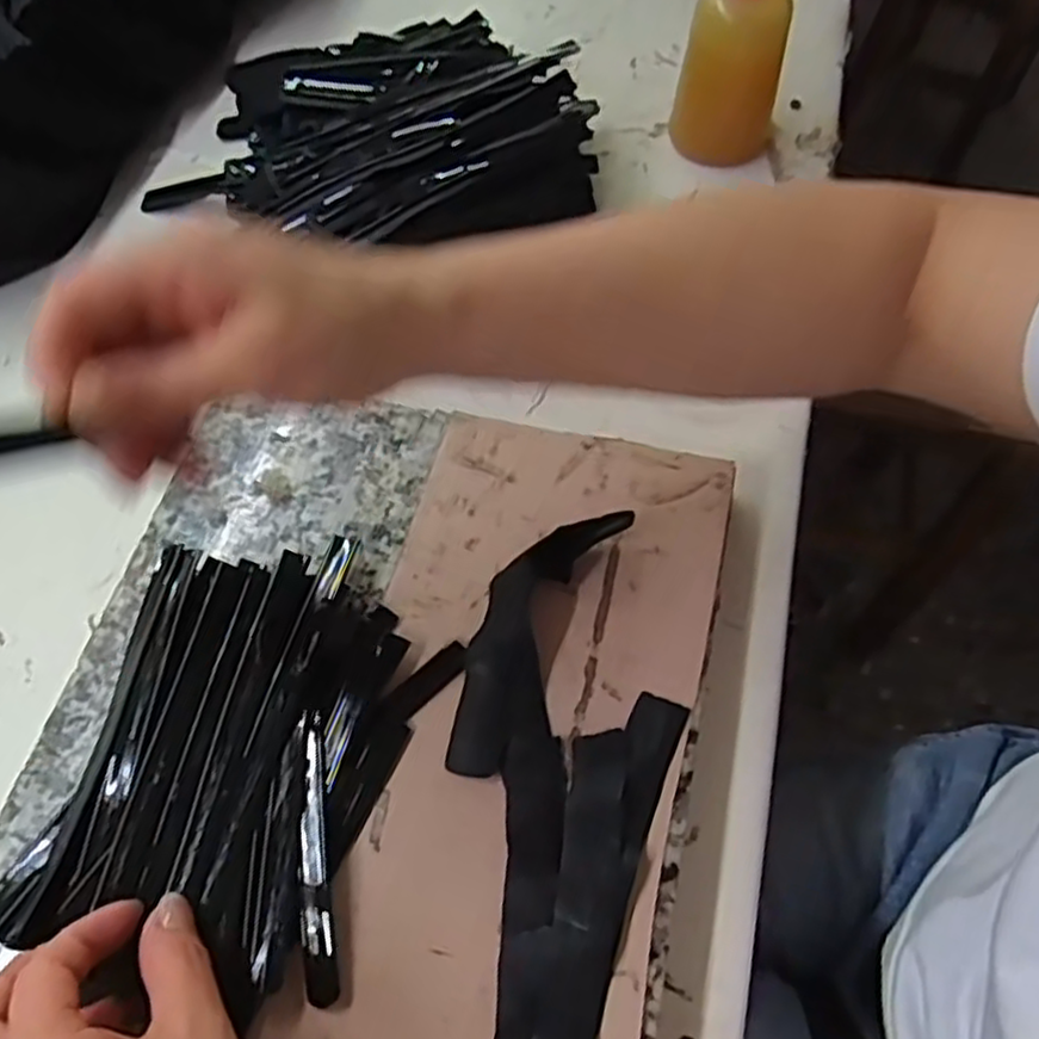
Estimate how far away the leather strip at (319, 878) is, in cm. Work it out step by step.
Opposite edges: (306, 719), (327, 1009)
Physical span ≈ 11.6 cm
Span in the image = √((327 - 306)² + (1009 - 719)²) = 291 px
Focal length ≈ 820 px
Depth = focal length · physical span / span in the image = 820 · 11.6 / 291 = 32.7 cm
